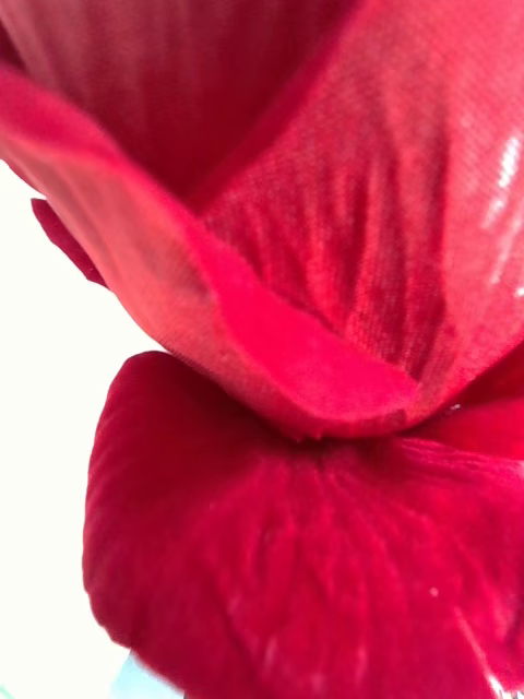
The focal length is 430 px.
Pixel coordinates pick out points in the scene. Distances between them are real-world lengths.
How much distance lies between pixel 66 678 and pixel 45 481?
19.1cm

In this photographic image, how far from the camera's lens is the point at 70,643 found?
0.418m

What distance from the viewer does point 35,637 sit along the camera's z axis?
1.263 feet

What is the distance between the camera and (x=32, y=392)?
0.416 m

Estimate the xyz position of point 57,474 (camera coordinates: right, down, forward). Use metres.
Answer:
(-0.205, 0.126, 0.431)

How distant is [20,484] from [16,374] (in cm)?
10.2

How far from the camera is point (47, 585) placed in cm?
40.3

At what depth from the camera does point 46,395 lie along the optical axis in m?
0.432

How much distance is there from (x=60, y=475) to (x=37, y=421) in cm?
6.3

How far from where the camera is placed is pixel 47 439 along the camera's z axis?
0.426 metres

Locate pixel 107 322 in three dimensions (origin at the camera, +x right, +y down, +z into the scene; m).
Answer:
(-0.187, -0.033, 0.527)

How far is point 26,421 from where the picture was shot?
0.407 metres

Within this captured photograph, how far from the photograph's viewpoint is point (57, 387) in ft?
1.460

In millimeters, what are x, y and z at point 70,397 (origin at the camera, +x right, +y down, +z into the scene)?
(-203, 51, 459)

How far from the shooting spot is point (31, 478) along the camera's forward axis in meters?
0.402
